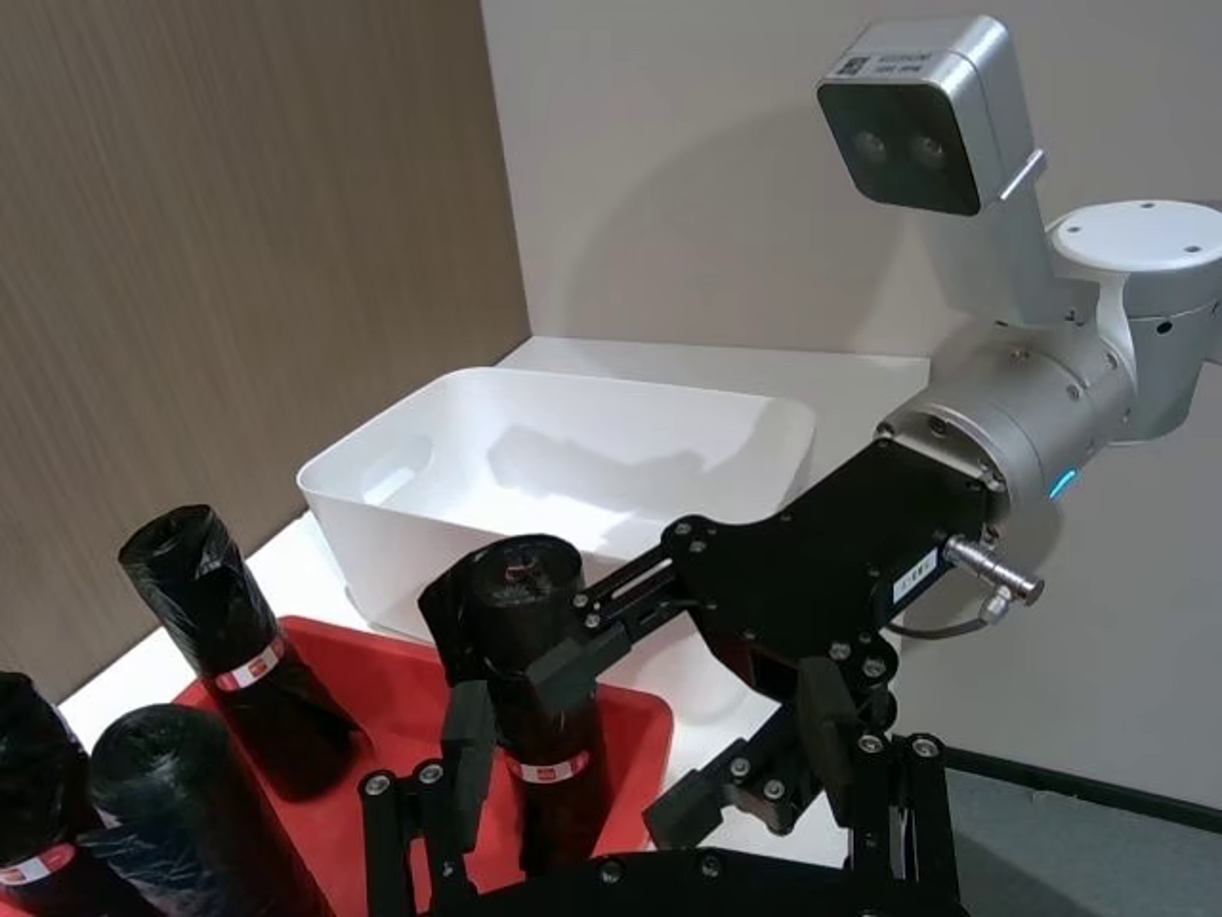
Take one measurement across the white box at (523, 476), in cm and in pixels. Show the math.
True size ≈ 30.0 cm
Edge pixels: (331, 543), (757, 395)
Size in pixels = √((757 - 331)² + (543 - 395)²) = 451 px
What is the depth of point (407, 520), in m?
0.43
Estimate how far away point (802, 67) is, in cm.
72.7
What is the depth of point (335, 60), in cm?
64.1
